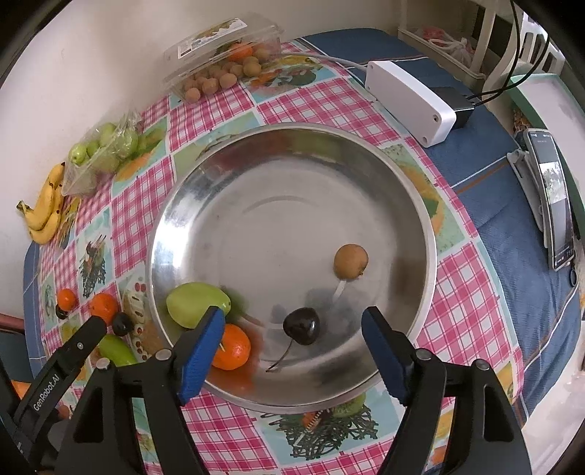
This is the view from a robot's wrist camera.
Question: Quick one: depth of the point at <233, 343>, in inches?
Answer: approx. 5.9in

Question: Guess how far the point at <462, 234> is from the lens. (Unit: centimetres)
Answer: approx. 15.9cm

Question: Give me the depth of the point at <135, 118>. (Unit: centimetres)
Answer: approx. 24.4cm

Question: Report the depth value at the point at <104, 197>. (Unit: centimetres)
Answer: approx. 25.4cm

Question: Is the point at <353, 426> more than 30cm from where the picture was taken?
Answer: no

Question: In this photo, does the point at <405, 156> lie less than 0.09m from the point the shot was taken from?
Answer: no

